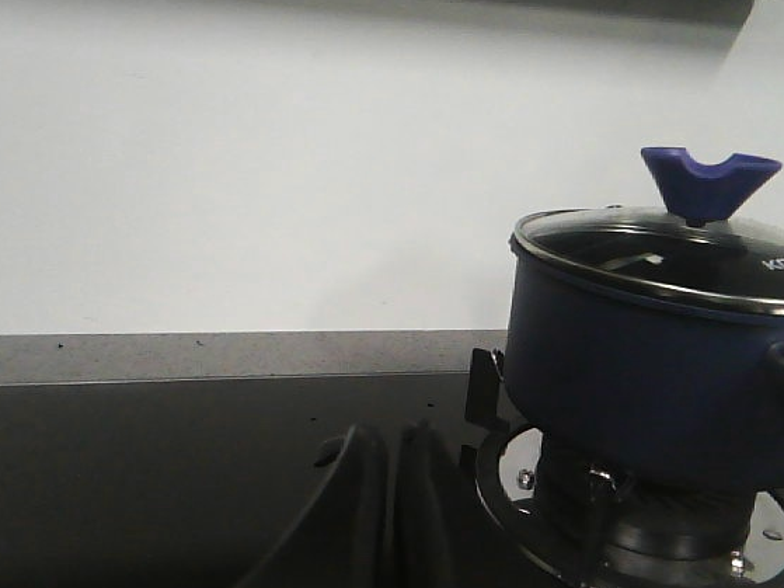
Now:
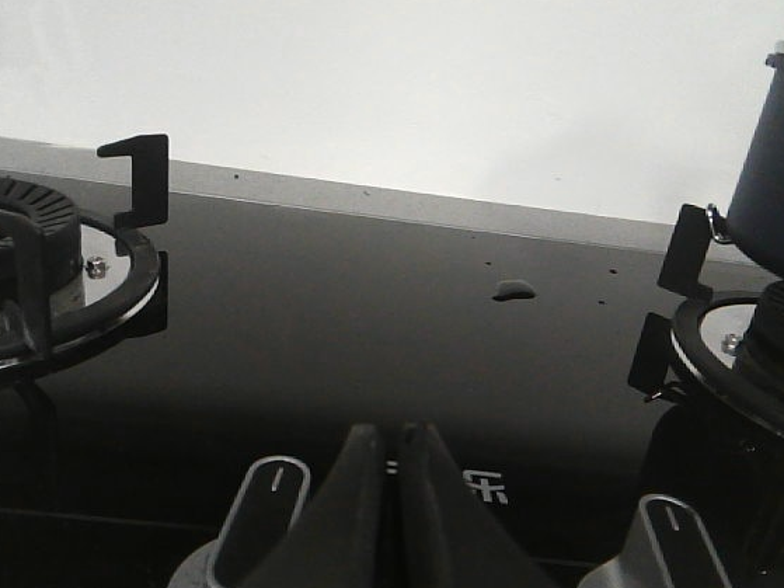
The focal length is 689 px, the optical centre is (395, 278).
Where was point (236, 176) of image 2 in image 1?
[60, 345]
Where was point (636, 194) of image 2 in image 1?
[455, 307]
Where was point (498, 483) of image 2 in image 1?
out of view
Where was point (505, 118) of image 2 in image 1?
[326, 255]
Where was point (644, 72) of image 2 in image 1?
[444, 203]
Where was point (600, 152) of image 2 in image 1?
[417, 275]
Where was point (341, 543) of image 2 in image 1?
on the gripper
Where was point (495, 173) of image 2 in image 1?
[324, 305]
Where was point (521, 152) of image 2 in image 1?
[345, 283]
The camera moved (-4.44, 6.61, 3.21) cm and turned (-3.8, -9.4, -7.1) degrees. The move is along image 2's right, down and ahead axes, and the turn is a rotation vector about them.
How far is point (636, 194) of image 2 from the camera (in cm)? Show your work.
Same point in image 1: (455, 307)
Lens distortion: small
Corrected for the turn = (455, 307) rotated by (3.8, 9.4, 7.1) degrees = (570, 276)
Disparity in y = 276 - 194 = 82 px
Pixels from centre = 276 - 278 = -2 px
Depth = (focal length * move down - pixels from centre * move ahead) / disparity = (689 * 6.61 - (-2) * 3.21) / 82 = (4554.29 - (-6.42)) / 82 = 4560.71 / 82 = 55.6 cm
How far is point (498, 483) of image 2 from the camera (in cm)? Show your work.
Same point in image 1: out of view, so can't triangulate
Estimated depth: about 24.1 cm
